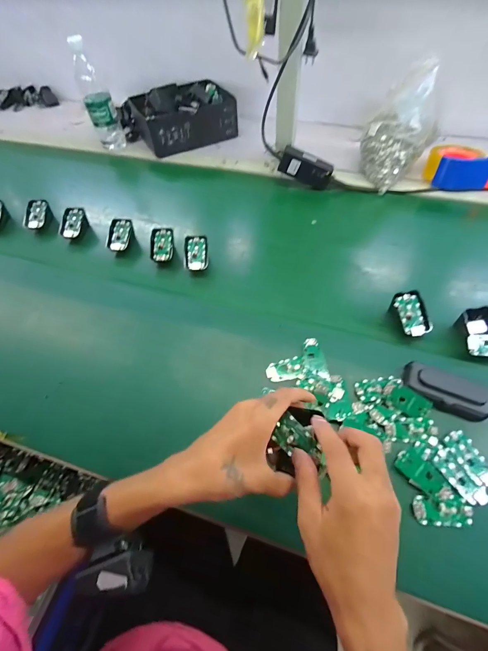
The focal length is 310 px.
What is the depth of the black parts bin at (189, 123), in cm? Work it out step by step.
Edges: (135, 127), (236, 100)
Physical size ≈ 28.0 cm
Apparent size = √((236 − 135)² + (127 − 100)²) = 105 px
Distance from the camera = focal length × physical size ÷ apparent size = 310 × 28.0 ÷ 105 = 82.7 cm
